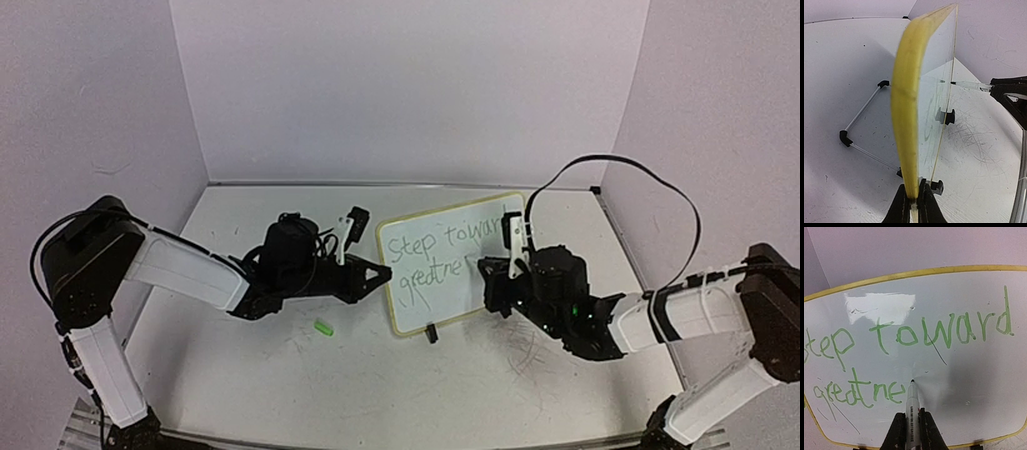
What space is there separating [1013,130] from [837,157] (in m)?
0.563

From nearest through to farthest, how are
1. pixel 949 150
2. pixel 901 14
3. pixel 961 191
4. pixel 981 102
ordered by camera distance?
pixel 961 191
pixel 949 150
pixel 981 102
pixel 901 14

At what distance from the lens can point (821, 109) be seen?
0.219 metres

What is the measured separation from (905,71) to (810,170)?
20.1cm

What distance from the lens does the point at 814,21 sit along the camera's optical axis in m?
0.356

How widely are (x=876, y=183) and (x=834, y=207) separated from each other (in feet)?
0.221

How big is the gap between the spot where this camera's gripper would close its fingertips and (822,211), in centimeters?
14.1

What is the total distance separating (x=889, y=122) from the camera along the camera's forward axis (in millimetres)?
271

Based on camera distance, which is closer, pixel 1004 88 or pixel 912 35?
pixel 912 35

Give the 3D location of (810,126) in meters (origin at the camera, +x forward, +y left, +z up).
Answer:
(0.195, 0.152, -0.023)

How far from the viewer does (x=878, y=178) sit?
0.672 ft

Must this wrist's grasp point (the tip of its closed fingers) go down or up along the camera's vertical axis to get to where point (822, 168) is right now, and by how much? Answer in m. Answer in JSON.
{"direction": "down", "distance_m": 0.025}

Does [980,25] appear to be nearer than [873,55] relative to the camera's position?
No

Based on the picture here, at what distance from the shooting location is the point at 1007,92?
0.589 feet

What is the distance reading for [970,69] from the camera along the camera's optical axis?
62.5 cm

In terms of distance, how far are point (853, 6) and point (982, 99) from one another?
1.780 ft

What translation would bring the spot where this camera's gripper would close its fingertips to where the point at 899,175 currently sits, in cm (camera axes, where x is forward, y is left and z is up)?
(12.7, 2.5, -4.6)

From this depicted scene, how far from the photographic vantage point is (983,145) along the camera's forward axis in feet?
1.200

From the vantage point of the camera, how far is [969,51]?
598 millimetres

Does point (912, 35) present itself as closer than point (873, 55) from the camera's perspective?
Yes

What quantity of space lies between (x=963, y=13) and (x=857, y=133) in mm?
610

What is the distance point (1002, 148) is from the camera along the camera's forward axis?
402 millimetres

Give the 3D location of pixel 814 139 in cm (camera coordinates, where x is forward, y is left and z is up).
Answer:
(18.8, 14.1, -4.0)

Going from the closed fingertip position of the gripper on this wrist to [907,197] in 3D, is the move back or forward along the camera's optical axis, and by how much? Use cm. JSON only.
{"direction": "back", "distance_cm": 1.8}

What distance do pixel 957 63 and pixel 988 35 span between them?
17.6cm

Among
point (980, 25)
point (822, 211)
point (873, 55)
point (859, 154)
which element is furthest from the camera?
point (980, 25)

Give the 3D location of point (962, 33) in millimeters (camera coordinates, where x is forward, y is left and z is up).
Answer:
(583, -194, 324)
